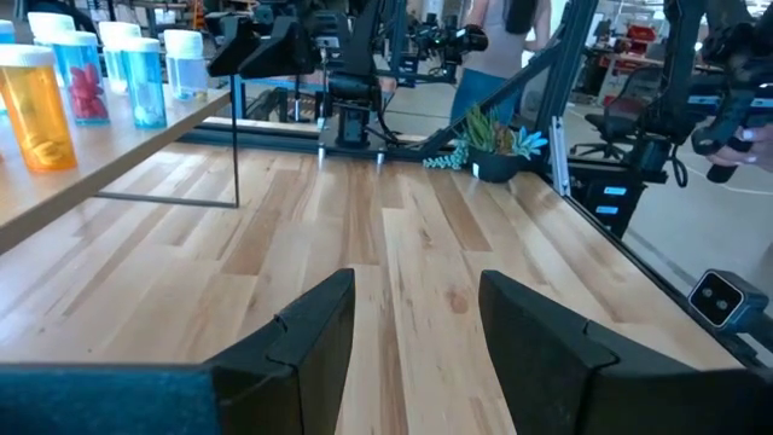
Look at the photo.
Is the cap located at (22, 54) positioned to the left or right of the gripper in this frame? left
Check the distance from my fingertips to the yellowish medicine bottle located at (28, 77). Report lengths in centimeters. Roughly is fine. 23 cm
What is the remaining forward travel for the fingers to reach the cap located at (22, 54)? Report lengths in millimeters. 109 mm
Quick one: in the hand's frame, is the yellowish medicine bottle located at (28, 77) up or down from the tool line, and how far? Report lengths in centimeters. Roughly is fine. up 6 cm
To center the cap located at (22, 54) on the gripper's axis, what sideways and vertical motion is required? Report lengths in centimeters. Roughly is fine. left 19 cm, then up 7 cm
